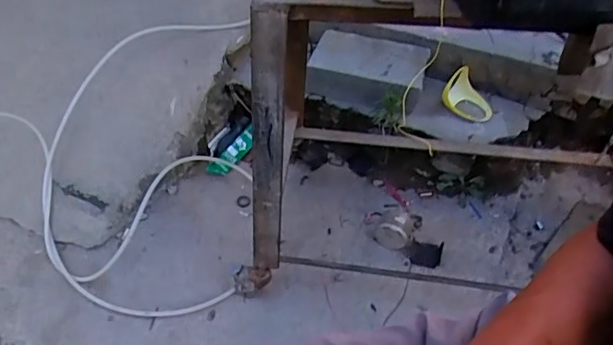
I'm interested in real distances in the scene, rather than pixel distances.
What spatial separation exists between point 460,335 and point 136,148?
1.127 meters

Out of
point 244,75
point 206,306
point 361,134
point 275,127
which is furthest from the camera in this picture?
point 244,75

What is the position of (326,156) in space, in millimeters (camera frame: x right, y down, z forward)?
(58, -48, 1524)

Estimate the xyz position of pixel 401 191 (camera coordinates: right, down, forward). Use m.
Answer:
(0.268, 0.054, 1.458)

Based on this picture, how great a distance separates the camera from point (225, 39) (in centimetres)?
154.2

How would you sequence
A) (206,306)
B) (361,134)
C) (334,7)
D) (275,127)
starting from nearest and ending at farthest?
1. (334,7)
2. (275,127)
3. (206,306)
4. (361,134)

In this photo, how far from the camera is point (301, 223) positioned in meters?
1.386

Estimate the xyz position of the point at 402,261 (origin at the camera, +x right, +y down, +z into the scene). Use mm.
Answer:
(240, 222, 1298)

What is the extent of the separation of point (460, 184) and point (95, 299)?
38.86 inches

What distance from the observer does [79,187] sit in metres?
1.376

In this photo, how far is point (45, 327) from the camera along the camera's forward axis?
1181mm

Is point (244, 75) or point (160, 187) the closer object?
point (160, 187)

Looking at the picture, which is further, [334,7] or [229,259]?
[229,259]

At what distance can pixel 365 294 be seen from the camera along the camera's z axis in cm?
125.2

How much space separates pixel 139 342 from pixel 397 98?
0.881 m

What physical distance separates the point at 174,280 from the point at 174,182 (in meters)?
0.311

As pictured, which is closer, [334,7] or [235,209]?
[334,7]

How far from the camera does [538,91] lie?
1484 millimetres

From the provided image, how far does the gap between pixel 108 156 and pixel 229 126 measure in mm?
359

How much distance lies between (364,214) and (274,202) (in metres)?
0.412

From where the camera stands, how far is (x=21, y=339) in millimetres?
1173

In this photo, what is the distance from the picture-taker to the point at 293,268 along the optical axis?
1.278 m

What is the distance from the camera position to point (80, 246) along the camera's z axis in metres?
1.326
